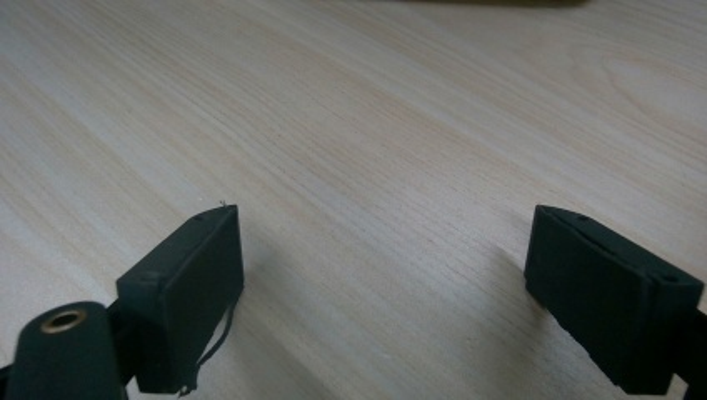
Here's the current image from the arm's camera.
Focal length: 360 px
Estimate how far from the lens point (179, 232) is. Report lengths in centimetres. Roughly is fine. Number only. 7
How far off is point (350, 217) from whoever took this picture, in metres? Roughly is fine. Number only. 0.11
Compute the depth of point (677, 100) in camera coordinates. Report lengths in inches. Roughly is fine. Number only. 5
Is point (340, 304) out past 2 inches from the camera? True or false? true
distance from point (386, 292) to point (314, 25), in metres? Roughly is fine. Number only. 0.12
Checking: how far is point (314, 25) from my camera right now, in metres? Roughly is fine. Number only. 0.16
